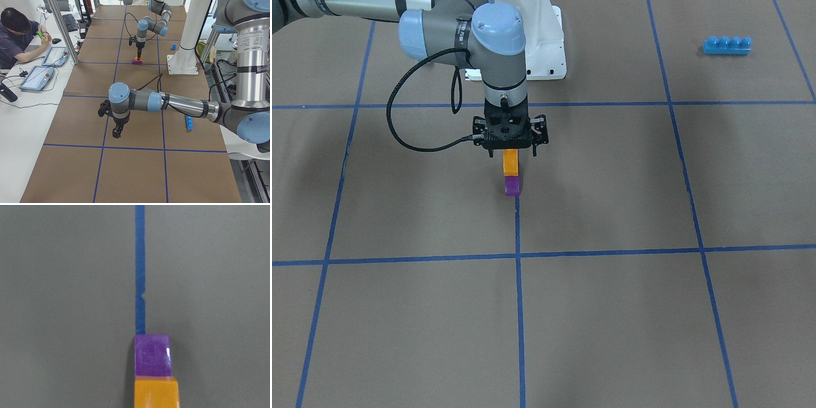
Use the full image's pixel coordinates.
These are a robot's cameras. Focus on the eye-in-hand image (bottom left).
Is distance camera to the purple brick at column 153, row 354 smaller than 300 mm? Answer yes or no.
yes
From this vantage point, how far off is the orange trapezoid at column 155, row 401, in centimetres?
around 16 cm
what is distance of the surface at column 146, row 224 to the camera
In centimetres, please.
around 24 cm
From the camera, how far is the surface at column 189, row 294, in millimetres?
around 231 mm
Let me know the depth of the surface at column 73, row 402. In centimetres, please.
around 23 cm
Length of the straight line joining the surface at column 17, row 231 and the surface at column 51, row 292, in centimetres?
around 7 cm
